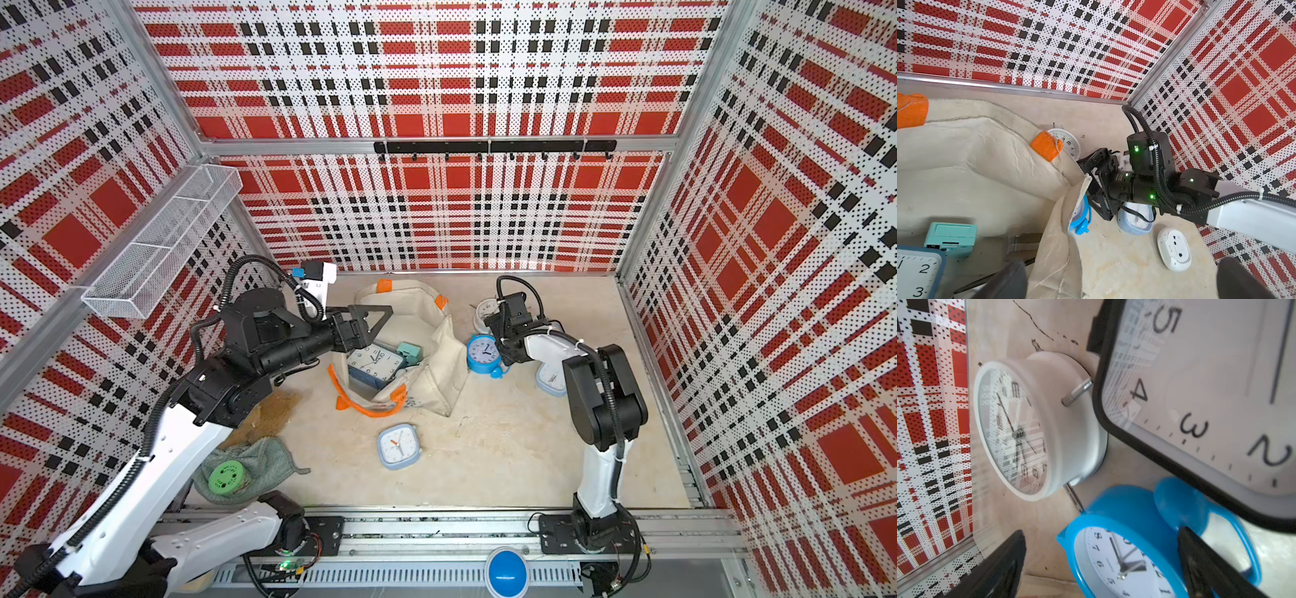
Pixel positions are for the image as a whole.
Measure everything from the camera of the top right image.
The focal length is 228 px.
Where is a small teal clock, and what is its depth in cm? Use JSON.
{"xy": [951, 237], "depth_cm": 32.9}
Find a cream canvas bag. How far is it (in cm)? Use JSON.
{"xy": [934, 169], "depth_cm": 32.0}
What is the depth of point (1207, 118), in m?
0.79
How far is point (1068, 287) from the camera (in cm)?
25.4
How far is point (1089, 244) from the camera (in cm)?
51.2
